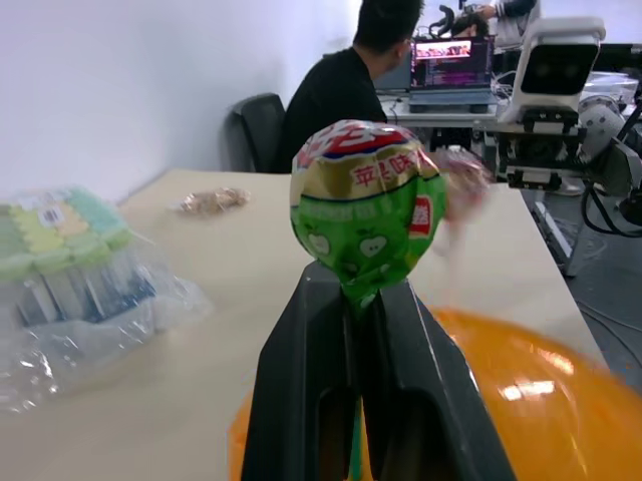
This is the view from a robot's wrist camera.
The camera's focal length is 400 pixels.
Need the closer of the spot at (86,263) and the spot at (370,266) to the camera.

The spot at (370,266)

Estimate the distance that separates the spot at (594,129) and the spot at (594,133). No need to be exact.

3 mm

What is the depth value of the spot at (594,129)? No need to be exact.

298 mm

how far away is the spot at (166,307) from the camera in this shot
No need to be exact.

435 mm

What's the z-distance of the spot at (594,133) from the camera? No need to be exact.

298 mm

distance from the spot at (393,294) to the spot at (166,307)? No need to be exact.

411 mm

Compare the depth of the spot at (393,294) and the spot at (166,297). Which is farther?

The spot at (166,297)

